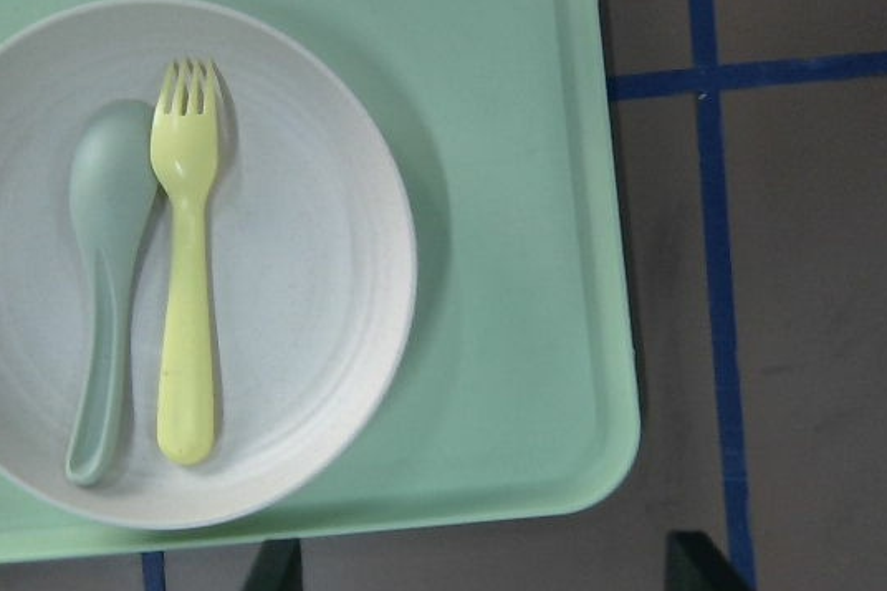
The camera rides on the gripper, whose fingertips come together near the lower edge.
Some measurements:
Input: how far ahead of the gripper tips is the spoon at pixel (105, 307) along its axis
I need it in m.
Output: 0.148 m
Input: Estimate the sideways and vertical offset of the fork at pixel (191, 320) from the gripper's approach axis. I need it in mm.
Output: left by 106 mm, up by 30 mm
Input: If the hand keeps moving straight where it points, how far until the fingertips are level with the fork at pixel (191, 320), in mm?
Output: 150 mm
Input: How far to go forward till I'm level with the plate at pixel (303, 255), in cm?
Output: 15.5 cm
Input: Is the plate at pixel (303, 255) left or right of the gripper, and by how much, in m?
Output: left by 0.062 m
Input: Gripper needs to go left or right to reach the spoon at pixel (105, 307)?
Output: left
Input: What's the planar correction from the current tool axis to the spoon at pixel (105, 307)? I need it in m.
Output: left by 0.140 m, up by 0.036 m
